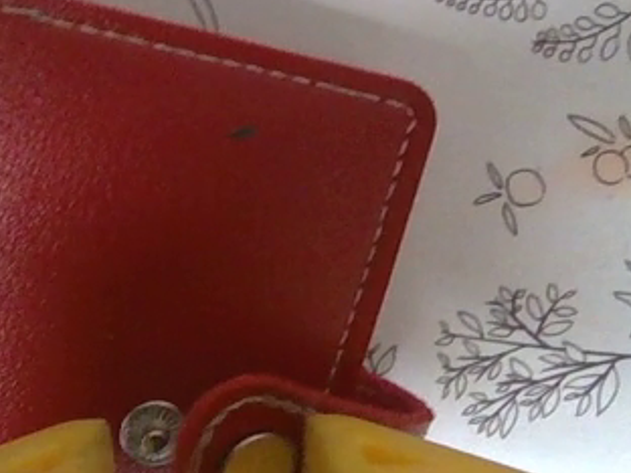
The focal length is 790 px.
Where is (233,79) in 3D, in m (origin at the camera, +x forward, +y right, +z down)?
(0.093, -0.010, -0.019)

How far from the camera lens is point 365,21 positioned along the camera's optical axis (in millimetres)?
111

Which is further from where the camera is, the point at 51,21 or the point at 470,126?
the point at 470,126

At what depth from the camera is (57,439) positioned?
0.083 metres

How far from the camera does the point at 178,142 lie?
0.094 metres

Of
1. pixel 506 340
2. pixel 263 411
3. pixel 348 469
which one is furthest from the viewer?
pixel 506 340

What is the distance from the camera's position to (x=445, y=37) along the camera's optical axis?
0.113m

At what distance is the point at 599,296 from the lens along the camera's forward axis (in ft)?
0.416

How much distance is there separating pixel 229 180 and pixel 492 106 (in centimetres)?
4.3

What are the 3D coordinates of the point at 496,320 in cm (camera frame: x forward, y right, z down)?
(12.5, 2.7, 1.2)

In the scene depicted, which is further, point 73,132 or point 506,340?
point 506,340

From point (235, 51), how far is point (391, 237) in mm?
31

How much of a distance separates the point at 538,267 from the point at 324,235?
0.129 feet

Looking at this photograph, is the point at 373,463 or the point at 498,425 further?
the point at 498,425

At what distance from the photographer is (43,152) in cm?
9.1

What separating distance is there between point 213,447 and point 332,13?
0.060 meters

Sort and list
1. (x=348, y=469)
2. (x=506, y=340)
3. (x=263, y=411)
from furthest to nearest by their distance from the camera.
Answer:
(x=506, y=340) → (x=263, y=411) → (x=348, y=469)

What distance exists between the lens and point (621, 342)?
0.129 m

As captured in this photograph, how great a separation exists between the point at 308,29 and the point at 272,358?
45mm

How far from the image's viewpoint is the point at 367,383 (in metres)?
0.114

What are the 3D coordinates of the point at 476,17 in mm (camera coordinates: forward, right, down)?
(113, 22, -31)

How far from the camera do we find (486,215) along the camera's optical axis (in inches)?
4.75
